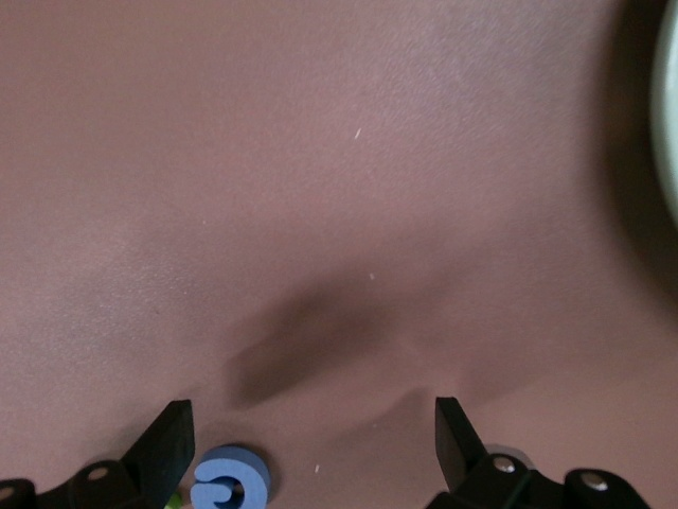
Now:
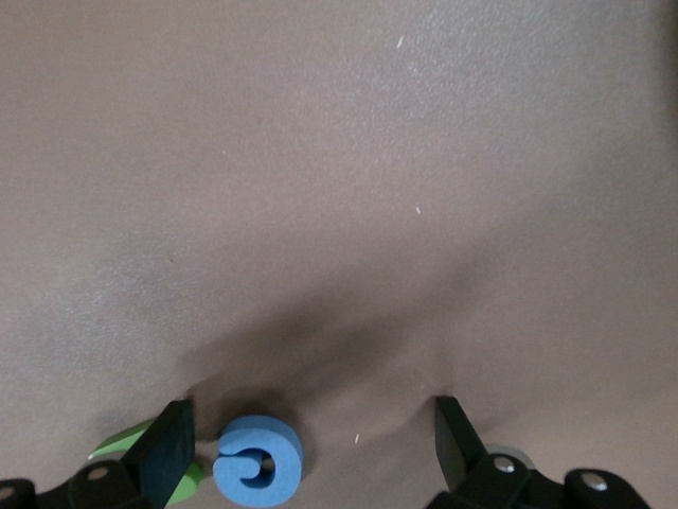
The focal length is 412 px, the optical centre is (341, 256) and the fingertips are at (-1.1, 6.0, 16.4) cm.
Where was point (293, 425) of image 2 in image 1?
[262, 455]
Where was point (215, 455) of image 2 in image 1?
[192, 482]
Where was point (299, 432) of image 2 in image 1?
[267, 460]
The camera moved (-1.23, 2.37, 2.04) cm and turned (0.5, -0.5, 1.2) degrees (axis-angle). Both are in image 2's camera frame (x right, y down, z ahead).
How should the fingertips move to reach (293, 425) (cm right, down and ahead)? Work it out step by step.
In image 1: (262, 455)
Lens distortion: small
Corrected for the turn = (262, 455) rotated by (-0.5, 0.5, -1.2) degrees = (270, 461)
Shift in y = 461 - 425 = 36 px
Pixels from centre = 461 - 256 = 205 px
Depth = (focal length * move down - pixels from centre * move ahead) / shift = (412 * 2.37 - 205 * 2.04) / 36 = (976.44 - 418.2) / 36 = 558.24 / 36 = 15.5 cm
Right of the camera = (x - centre x) * depth / focal length = (293 - 341) * 15.5 / 412 = -1.8 cm
Down from the camera = (y - centre y) * depth / focal length = (425 - 256) * 15.5 / 412 = 6.4 cm
From the fingertips = (right, down, depth) - fingertips = (-1.8, 6.4, 15.5) - (-1.1, 6.0, 16.4) = (-0.7, 0.4, -0.9) cm
Is that point where the fingertips would close? yes
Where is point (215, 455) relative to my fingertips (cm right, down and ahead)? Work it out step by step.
In image 1: (192, 482)
Lens distortion: small
Corrected for the turn = (192, 482) rotated by (-0.5, 0.5, -1.2) degrees = (200, 489)
Shift in y = 489 - 455 = 34 px
Pixels from centre = 489 - 256 = 233 px
Depth = (focal length * move down - pixels from centre * move ahead) / shift = (412 * 2.37 - 233 * 2.04) / 34 = (976.44 - 475.32) / 34 = 501.12 / 34 = 14.7 cm
Right of the camera = (x - centre x) * depth / focal length = (215 - 341) * 14.7 / 412 = -4.5 cm
Down from the camera = (y - centre y) * depth / focal length = (455 - 256) * 14.7 / 412 = 7.1 cm
From the fingertips = (right, down, depth) - fingertips = (-4.5, 7.1, 14.7) - (-1.1, 6.0, 16.4) = (-3.4, 1.1, -1.7) cm
Is that point where the fingertips would close? maybe
